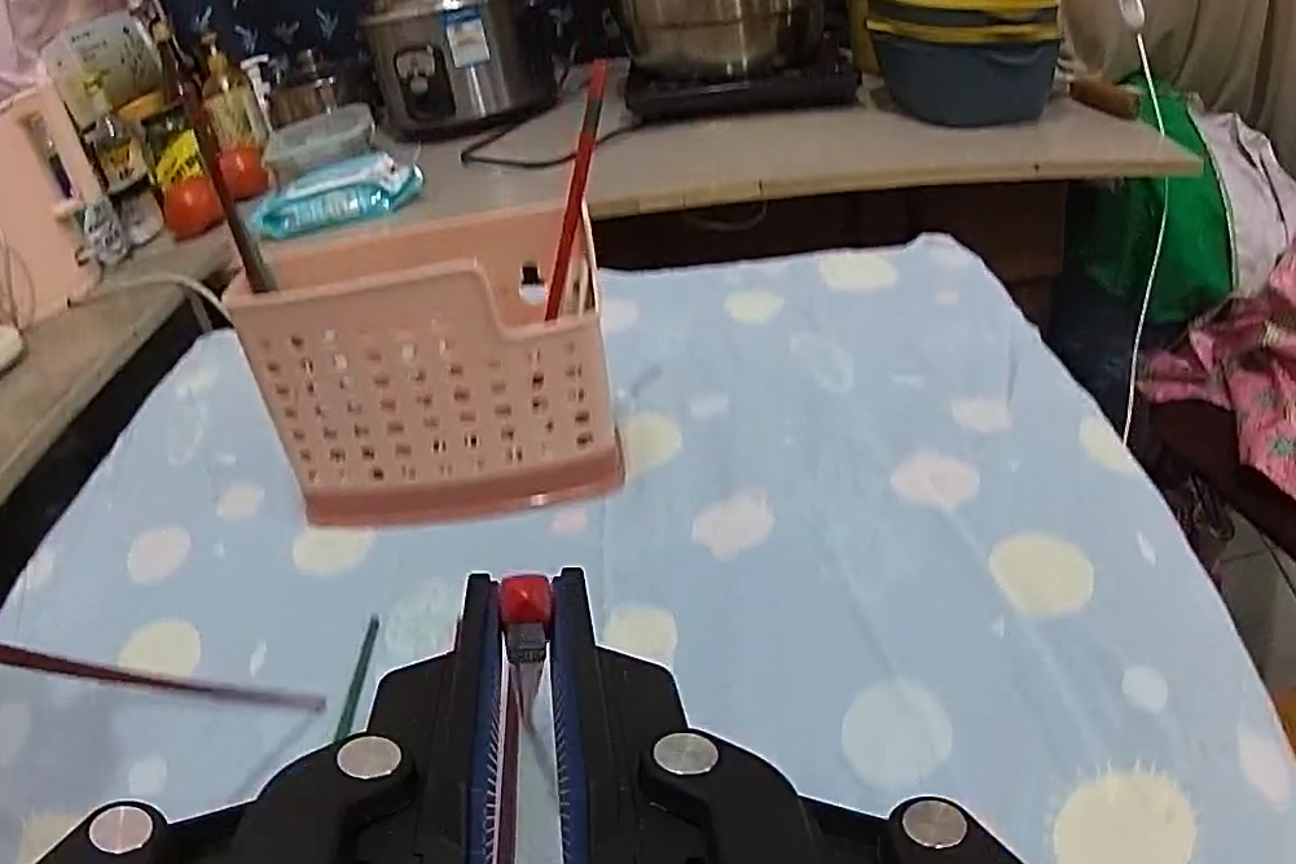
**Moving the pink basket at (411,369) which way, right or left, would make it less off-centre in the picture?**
right

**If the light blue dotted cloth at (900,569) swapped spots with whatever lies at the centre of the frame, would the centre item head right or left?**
right

